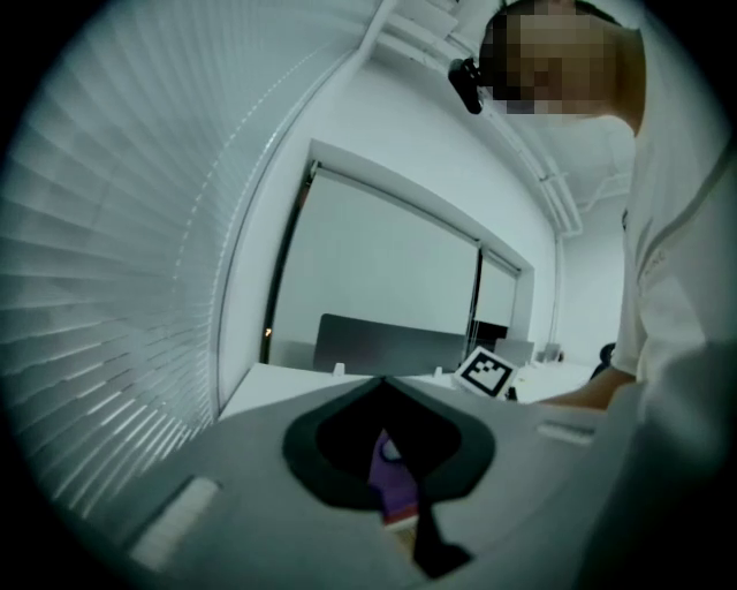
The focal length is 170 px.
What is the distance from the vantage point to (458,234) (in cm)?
122.3

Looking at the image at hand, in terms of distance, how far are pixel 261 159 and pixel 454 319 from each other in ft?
4.48

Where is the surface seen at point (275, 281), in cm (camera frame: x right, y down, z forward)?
(-50.3, -5.6, 82.3)

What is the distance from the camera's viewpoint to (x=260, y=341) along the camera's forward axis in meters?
0.77

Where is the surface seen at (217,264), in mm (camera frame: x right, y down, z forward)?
(-368, -66, 325)

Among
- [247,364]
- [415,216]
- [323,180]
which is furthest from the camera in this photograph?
[415,216]

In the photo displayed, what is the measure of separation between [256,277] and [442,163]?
1.29m

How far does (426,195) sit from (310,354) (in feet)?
3.75

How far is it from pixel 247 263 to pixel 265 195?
0.21 meters

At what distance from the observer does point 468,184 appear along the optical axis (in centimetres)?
107.6

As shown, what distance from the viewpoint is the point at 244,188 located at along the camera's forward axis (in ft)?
1.13

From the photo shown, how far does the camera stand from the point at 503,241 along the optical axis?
1.26 meters

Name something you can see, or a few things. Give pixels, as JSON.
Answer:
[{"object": "paint brush", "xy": [395, 484]}]

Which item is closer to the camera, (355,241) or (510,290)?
(355,241)

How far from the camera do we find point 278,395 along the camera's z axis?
1.500 feet

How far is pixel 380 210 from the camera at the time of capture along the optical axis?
0.97 meters

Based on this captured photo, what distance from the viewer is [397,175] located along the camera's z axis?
0.87 m

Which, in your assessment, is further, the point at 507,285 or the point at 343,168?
the point at 507,285
